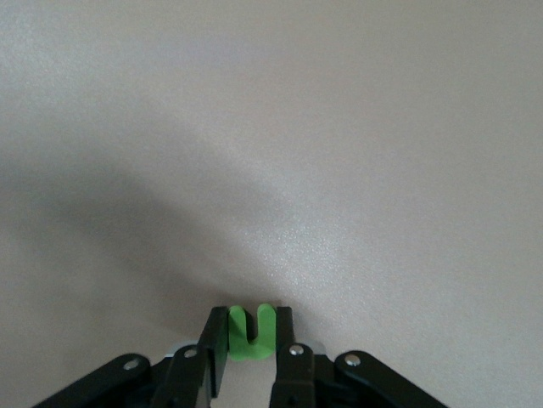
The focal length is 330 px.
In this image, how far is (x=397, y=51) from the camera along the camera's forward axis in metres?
0.176

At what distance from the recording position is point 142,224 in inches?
6.03

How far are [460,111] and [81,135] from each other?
195 mm

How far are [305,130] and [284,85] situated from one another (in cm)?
2.5

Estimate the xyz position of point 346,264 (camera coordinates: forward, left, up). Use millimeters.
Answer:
(167, -37, -30)

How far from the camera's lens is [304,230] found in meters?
0.165

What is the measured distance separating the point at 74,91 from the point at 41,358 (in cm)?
12.1

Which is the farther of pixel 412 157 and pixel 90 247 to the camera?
pixel 412 157

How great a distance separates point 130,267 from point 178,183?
0.147ft

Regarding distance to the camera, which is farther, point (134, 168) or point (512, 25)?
point (512, 25)

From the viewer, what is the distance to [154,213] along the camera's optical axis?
6.07 inches

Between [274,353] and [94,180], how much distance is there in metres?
0.118

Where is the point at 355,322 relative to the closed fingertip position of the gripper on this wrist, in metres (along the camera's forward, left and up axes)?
(0.003, -0.052, 0.000)

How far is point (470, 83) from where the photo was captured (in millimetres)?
182

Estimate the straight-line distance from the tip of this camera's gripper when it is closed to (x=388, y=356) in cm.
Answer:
7.3

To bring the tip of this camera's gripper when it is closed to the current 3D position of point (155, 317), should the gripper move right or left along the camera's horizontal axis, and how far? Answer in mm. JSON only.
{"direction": "left", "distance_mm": 44}

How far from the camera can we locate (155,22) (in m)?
0.157

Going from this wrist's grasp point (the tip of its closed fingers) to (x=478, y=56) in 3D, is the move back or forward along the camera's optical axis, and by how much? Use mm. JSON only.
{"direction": "forward", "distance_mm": 19}

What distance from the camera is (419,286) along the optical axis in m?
0.173

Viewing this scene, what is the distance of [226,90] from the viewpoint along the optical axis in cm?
16.1

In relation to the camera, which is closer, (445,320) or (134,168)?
(134,168)

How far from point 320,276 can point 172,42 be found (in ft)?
0.445

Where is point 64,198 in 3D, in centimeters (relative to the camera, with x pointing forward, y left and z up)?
(14.8, 9.5, 0.3)

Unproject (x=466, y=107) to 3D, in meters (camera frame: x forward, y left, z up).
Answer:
(0.181, -0.107, 0.054)

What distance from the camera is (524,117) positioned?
18.6 centimetres
